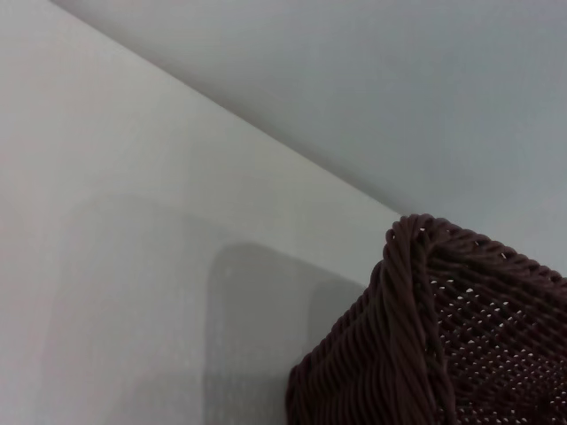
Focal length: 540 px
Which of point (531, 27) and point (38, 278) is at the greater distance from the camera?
Point (531, 27).
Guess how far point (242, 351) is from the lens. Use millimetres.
267 mm.
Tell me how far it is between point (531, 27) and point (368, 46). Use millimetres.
93 mm.
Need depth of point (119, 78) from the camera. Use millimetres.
309 mm.
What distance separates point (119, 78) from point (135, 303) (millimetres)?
138 mm.
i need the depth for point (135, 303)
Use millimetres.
241 mm.
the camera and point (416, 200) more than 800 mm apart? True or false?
False.
